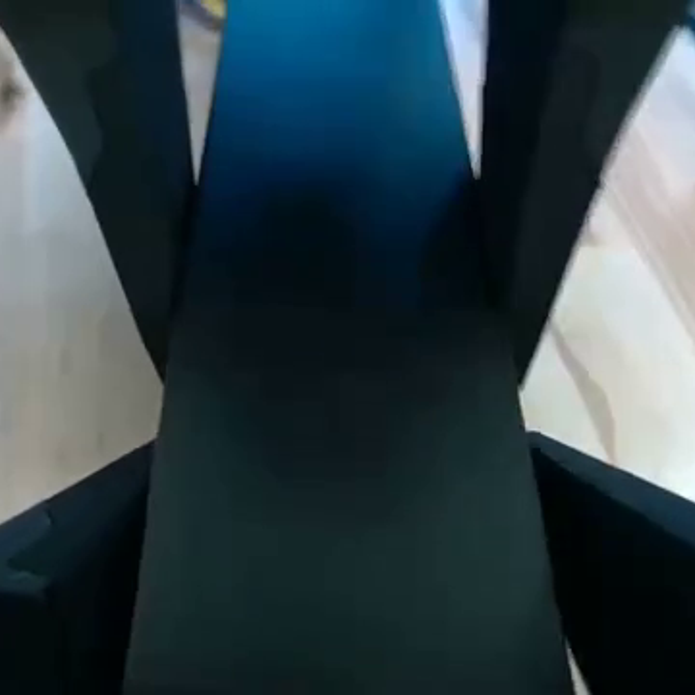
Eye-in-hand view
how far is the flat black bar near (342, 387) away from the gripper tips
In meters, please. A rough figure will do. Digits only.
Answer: 0.03
